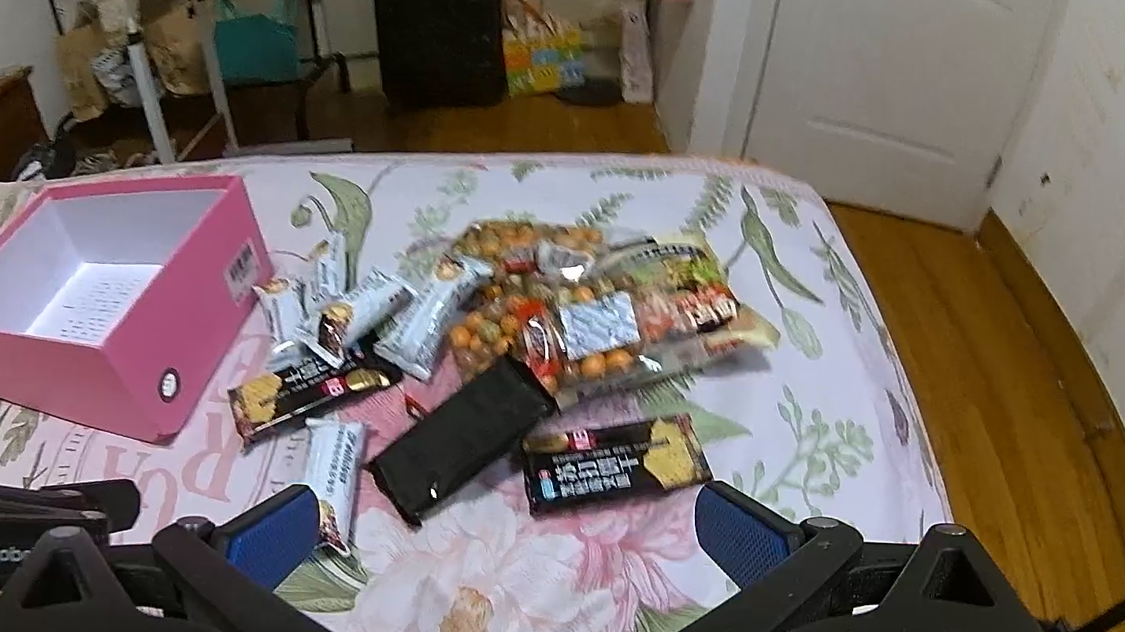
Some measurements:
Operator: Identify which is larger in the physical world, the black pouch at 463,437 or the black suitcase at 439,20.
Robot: The black suitcase.
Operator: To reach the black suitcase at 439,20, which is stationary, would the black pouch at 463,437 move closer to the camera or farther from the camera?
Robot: Farther.
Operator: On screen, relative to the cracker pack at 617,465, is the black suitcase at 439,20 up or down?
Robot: Up.
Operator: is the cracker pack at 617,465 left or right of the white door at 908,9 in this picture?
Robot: Left.
